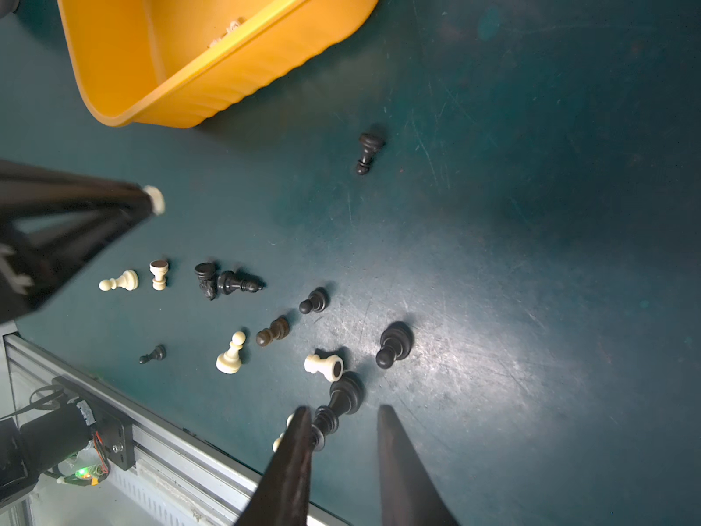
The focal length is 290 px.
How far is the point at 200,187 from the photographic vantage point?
0.268 metres

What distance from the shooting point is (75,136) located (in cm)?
34.8

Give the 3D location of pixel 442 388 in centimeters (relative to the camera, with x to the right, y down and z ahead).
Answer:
(6.0, 7.7, 20.0)

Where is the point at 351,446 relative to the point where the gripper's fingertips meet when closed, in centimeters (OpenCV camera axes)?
(0.5, 8.6, 14.0)

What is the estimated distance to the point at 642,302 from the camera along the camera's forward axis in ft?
0.505

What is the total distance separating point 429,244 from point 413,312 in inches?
1.74

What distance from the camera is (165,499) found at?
1.170 feet

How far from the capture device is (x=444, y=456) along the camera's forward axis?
206mm

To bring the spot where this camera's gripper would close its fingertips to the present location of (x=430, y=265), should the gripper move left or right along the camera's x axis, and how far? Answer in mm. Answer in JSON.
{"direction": "right", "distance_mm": 55}

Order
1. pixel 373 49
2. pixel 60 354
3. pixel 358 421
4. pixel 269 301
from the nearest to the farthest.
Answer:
pixel 373 49, pixel 358 421, pixel 269 301, pixel 60 354

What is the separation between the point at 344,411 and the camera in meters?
0.211

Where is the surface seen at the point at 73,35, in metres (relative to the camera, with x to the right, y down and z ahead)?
(-0.205, -0.156, 0.203)

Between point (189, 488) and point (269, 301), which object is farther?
point (189, 488)

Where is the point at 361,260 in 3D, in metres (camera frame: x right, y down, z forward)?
(0.008, -0.002, 0.212)

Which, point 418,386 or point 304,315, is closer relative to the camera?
point 418,386

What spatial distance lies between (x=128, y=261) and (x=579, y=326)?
419mm

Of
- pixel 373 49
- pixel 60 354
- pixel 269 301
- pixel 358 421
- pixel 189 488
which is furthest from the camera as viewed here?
pixel 60 354

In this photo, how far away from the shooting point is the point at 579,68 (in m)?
0.151

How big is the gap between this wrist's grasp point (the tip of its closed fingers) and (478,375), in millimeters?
127

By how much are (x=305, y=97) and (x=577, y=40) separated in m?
0.159

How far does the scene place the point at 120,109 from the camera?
21.7 cm

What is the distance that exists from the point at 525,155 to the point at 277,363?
0.751 ft

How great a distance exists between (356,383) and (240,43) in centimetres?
21.7

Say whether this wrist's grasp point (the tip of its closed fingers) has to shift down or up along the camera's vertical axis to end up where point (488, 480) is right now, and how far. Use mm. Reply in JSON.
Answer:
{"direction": "down", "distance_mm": 80}

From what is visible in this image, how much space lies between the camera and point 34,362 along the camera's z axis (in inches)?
18.73

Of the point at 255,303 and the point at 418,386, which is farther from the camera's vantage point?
the point at 255,303

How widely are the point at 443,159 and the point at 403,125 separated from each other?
3.3cm
